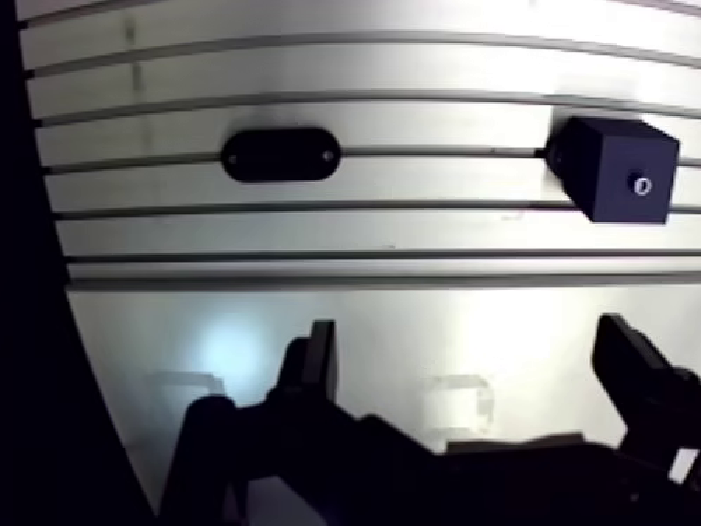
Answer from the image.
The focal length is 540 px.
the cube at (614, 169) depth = 384 mm.
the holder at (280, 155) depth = 449 mm.
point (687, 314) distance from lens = 513 mm.
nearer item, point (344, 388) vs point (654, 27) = Point (654, 27).
